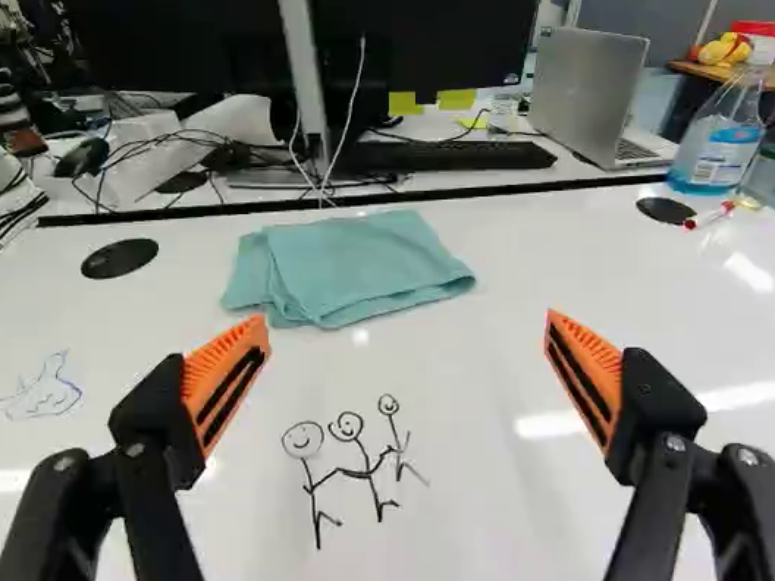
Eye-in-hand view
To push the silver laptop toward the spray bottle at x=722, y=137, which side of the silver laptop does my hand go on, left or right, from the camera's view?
left

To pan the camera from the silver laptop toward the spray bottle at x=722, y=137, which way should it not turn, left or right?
left

